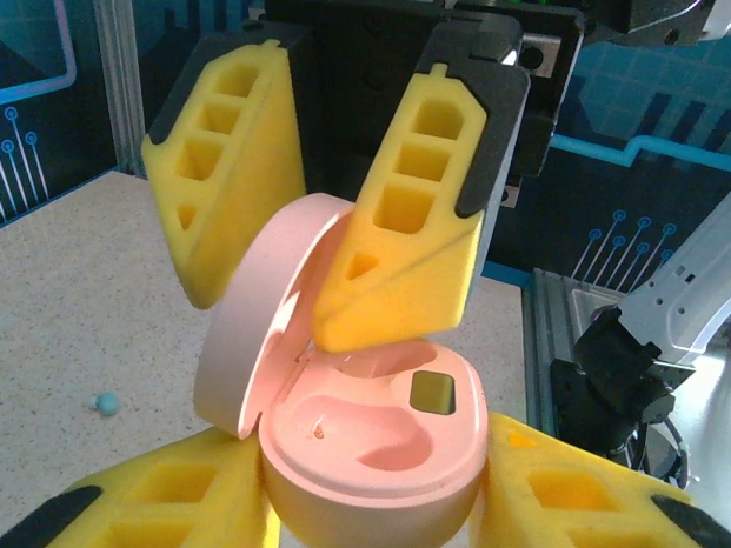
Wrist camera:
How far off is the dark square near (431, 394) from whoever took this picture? Its depth is about 0.080m.
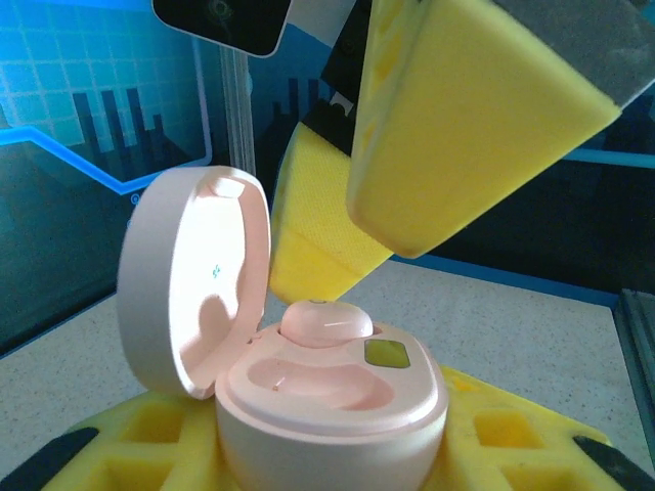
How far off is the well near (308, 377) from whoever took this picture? Its depth is about 0.072m.
